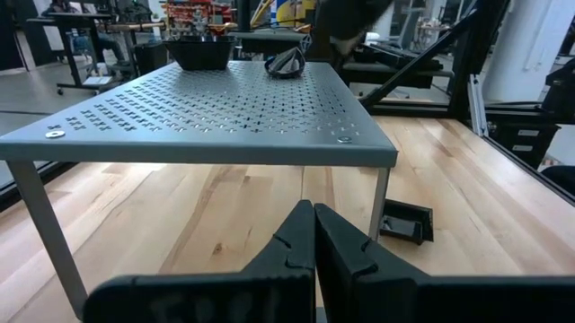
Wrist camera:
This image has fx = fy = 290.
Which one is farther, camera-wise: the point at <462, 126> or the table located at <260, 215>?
point at <462, 126>
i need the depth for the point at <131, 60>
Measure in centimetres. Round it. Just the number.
341
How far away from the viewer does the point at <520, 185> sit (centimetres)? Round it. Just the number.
44
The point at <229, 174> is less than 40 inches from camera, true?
Yes.
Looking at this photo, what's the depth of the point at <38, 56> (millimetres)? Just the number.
3570
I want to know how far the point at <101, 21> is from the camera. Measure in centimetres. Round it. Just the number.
323
